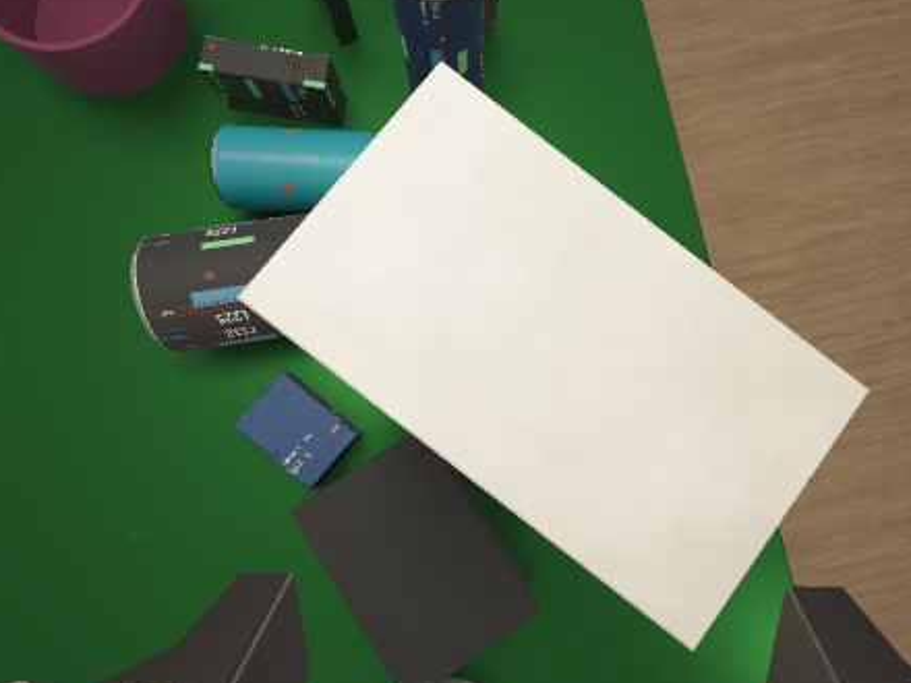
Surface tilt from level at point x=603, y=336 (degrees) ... 0 degrees
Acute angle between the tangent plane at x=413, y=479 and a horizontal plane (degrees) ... 0 degrees
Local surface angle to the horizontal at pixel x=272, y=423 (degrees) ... 0 degrees
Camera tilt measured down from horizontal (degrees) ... 83 degrees
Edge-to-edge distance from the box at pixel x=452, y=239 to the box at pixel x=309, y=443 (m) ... 0.04 m
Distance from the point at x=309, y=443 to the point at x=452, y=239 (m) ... 0.26 m
